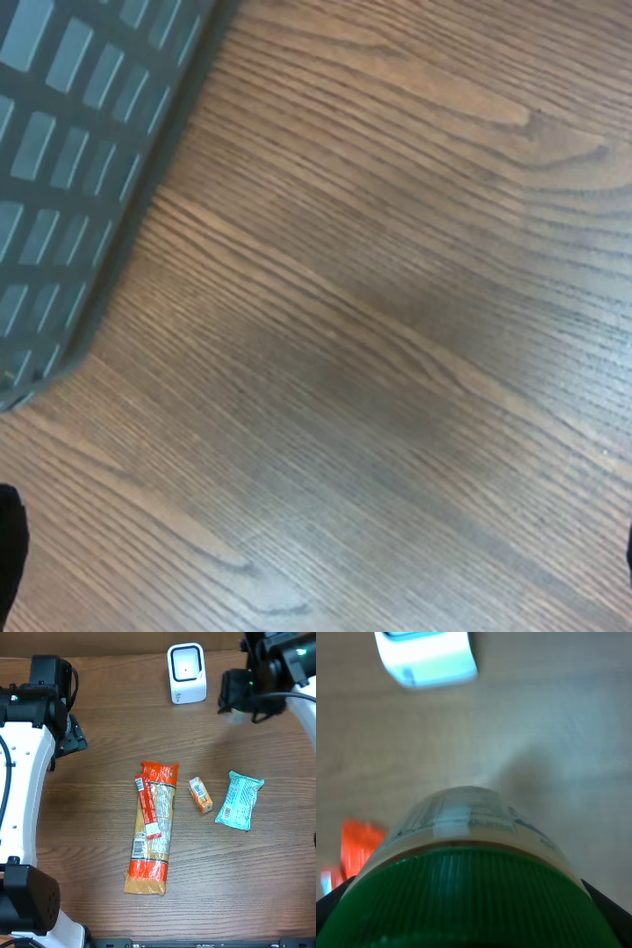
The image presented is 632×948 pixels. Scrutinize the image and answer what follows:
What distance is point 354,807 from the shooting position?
0.35m

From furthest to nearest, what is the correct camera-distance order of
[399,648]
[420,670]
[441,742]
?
1. [441,742]
2. [420,670]
3. [399,648]

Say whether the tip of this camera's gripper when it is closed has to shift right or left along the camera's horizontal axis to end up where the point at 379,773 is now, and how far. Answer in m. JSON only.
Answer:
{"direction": "left", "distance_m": 0.113}

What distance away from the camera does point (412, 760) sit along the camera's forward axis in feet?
1.09

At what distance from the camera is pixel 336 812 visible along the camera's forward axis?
359 millimetres

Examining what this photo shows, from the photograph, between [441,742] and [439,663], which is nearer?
[439,663]

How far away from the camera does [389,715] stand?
0.34 meters

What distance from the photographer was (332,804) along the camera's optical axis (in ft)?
1.18

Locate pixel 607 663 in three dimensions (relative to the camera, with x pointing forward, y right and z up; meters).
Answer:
(0.284, 0.133, 0.126)

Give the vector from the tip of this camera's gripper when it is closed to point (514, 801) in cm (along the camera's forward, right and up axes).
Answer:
(21.6, 4.5, 2.2)

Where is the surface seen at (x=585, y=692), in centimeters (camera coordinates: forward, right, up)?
(28.9, 11.4, 10.0)

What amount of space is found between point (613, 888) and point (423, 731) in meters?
0.27

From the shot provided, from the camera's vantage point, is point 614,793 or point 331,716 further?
point 331,716

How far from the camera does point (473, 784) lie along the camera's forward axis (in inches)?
12.55

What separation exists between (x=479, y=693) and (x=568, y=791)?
5.62 inches

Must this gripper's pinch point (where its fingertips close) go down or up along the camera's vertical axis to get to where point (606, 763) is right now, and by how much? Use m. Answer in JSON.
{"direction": "up", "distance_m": 0.061}

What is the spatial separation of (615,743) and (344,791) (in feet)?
1.04

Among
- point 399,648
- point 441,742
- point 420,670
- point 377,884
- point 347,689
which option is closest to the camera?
point 377,884

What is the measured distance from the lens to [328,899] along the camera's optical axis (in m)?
0.07

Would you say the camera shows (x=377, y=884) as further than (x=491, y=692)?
No

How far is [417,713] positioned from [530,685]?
13.0 cm

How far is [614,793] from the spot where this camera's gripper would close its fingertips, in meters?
0.24

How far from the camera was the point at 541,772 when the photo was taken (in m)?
0.30

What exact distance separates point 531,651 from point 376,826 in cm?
26.7

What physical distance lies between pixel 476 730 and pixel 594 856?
0.18 metres

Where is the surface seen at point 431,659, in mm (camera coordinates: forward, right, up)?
(276, -42, 127)

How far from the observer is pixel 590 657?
0.941 ft
